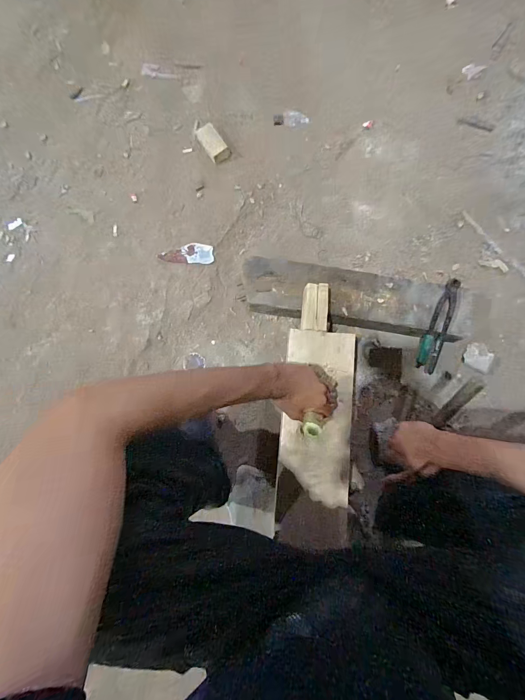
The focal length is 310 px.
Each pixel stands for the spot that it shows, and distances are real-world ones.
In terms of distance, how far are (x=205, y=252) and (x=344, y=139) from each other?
502 mm

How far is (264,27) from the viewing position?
0.92 meters

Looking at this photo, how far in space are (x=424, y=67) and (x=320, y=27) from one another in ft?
1.08

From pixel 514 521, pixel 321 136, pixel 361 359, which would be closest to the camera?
pixel 514 521

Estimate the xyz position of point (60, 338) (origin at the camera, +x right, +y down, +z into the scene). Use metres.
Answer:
(-0.494, -0.028, 0.757)

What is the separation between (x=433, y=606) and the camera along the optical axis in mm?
422

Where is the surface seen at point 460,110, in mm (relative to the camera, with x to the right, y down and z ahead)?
(548, -663, 859)

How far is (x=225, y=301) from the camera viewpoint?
0.78m

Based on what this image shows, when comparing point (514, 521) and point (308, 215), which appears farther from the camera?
point (308, 215)

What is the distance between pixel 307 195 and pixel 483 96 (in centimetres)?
59.1

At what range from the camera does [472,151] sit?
0.84 m

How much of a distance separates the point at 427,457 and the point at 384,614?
230mm

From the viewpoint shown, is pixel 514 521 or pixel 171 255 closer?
pixel 514 521

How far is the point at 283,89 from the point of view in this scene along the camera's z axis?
0.90m

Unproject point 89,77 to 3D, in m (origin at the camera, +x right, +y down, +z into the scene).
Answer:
(-0.490, -0.770, 0.876)

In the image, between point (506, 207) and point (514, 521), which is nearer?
point (514, 521)

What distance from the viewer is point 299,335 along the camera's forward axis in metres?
0.64

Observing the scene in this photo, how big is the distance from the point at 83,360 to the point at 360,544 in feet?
2.32

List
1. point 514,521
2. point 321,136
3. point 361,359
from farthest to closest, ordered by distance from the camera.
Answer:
point 321,136 → point 361,359 → point 514,521

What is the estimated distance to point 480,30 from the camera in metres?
0.90

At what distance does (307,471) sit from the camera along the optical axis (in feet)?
1.96

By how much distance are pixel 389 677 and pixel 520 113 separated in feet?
4.28

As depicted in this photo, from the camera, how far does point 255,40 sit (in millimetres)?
918
